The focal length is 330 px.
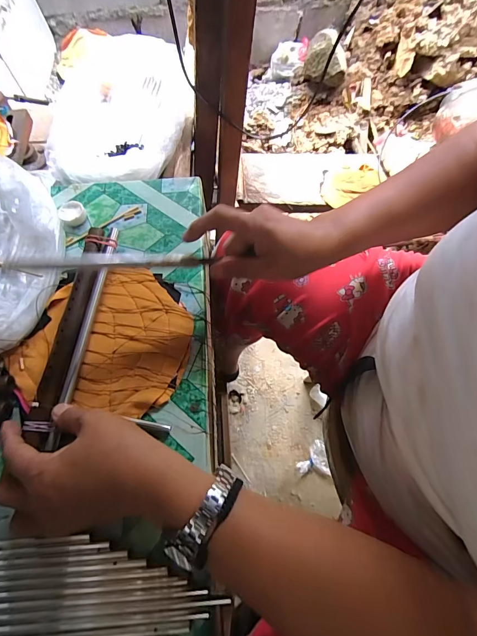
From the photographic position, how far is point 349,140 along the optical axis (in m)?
1.13

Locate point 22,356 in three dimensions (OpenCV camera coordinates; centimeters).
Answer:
(-22.1, 3.7, 33.5)

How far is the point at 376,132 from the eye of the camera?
1.14 metres

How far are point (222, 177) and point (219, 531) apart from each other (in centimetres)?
63.3

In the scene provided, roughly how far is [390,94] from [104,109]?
3.364ft

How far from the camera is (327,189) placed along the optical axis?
84.2 cm

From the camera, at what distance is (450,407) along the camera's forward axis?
21.5 cm

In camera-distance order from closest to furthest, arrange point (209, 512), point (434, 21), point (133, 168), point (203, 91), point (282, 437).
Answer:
1. point (209, 512)
2. point (133, 168)
3. point (203, 91)
4. point (282, 437)
5. point (434, 21)

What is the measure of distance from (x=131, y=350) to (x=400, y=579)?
0.893ft

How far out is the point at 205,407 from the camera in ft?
1.04

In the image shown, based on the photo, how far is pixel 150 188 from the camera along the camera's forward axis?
42.5 cm

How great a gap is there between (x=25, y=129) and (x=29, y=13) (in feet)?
2.79

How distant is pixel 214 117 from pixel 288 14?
3.338ft

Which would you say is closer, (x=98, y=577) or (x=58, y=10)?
(x=98, y=577)

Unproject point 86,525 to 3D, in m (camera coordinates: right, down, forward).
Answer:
(-0.119, 0.159, 0.267)

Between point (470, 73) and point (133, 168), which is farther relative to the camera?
point (470, 73)

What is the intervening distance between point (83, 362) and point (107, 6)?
1.41 metres

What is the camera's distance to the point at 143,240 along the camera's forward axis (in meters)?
0.40

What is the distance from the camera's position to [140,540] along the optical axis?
0.908 ft

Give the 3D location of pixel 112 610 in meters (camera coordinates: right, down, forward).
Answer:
(-0.093, 0.212, 0.257)

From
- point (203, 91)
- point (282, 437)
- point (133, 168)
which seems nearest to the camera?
point (133, 168)

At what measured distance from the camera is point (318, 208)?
835 millimetres

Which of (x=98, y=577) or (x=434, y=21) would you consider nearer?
(x=98, y=577)
